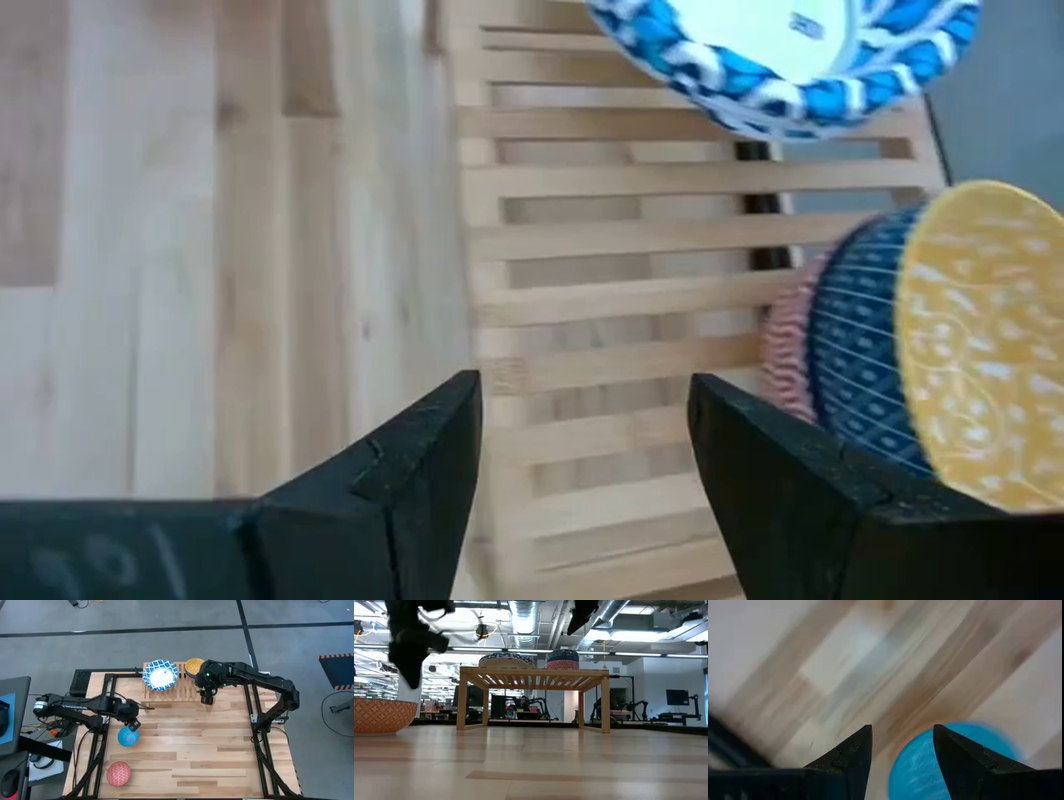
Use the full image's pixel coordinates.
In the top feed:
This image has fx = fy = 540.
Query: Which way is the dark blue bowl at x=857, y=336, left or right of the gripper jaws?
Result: Right.
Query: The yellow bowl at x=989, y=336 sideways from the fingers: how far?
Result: 0.165 m to the right.
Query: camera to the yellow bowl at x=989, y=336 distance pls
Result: About 0.208 m.
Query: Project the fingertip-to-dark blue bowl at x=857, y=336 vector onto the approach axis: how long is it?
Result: About 0.053 m.
